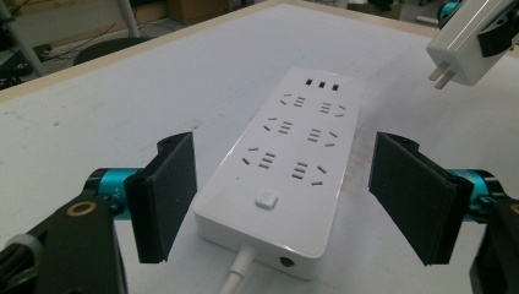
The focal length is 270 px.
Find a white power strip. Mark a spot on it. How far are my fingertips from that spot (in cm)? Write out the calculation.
Where the fingertips would meet: at (282, 164), depth: about 11.4 cm
White power strip: at (294, 152), depth: about 20.6 cm
Forward = object depth - fingertip depth = 20.6 - 11.4 = 9.2 cm
Right of the fingertips: about 1.7 cm
Down from the fingertips: about -0.3 cm
Distance = sqrt(forward^2 + right^2 + down^2) = sqrt(9.2^2 + 1.7^2 + (-0.3)^2) = 9.4 cm
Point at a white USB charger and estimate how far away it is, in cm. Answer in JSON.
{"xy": [468, 39], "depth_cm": 18.3}
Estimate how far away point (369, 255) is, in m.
0.177
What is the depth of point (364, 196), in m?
0.212
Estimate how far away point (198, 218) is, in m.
0.168
